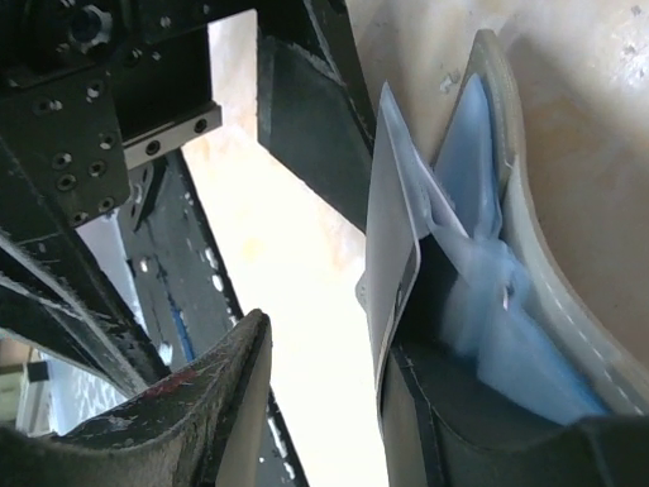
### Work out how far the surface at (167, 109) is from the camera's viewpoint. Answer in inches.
7.6 in

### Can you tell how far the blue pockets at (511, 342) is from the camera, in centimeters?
11.1 cm

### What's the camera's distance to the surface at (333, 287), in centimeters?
21.8 cm

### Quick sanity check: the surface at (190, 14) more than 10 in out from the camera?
No

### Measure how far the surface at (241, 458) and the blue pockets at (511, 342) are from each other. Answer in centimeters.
5.8 cm

